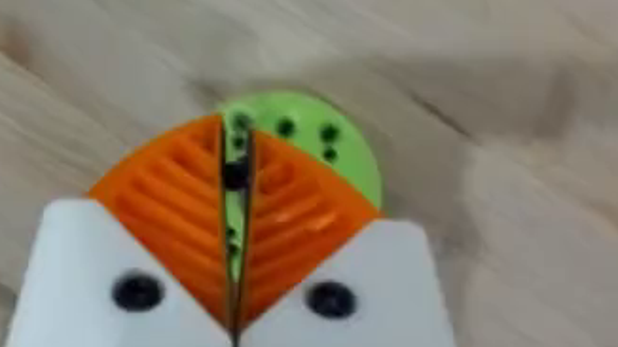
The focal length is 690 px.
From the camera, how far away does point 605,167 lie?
1.080 feet

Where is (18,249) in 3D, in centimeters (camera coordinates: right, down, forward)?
(-14.2, 3.8, 32.8)

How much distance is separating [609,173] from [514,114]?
48mm

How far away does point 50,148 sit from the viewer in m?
0.33

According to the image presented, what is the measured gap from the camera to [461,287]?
0.33 meters

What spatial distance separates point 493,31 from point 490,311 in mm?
127

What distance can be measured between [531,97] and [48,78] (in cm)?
22.6

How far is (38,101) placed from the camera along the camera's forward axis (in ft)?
1.06

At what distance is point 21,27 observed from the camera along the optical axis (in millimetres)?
320

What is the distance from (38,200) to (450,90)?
0.662ft

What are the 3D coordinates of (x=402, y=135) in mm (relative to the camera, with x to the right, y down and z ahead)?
(42, -18, 327)

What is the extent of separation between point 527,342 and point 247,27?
191 millimetres

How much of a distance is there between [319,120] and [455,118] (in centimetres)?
6.6

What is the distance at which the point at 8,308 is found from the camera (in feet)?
1.08

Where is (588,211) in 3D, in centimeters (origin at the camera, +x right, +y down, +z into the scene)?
(12.3, 1.6, 33.0)

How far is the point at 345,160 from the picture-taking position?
0.31 m

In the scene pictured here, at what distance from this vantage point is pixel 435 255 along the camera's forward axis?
330 mm

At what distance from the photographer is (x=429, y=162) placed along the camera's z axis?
1.076 ft
